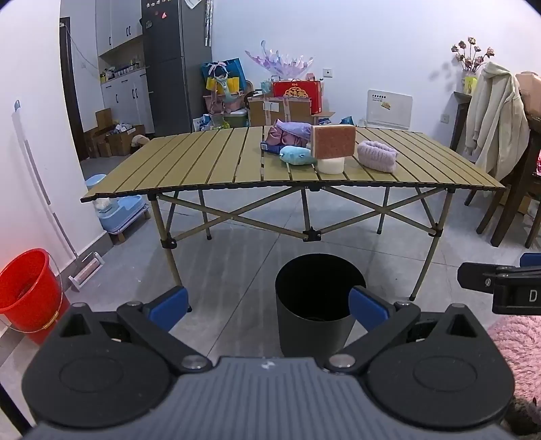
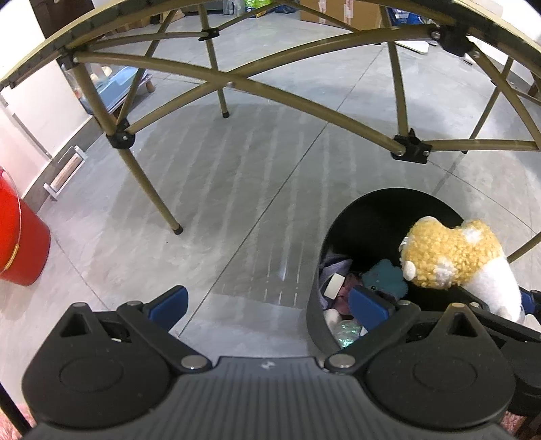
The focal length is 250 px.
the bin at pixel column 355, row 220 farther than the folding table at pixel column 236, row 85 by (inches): 3.7
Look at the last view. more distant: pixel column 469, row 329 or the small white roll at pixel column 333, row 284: small white roll at pixel column 333, row 284
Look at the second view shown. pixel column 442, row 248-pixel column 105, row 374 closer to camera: pixel column 105, row 374
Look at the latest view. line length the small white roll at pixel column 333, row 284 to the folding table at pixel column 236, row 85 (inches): 13.9
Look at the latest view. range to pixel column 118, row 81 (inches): 31.3
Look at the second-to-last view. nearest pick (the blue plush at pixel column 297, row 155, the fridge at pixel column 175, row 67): blue plush
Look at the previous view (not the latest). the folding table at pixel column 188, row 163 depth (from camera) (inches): 25.5
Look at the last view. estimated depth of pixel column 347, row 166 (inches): 25.3
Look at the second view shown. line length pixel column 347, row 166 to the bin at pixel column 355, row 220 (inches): 14.9
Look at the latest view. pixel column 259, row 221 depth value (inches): 23.0
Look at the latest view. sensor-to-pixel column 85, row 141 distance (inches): 30.2
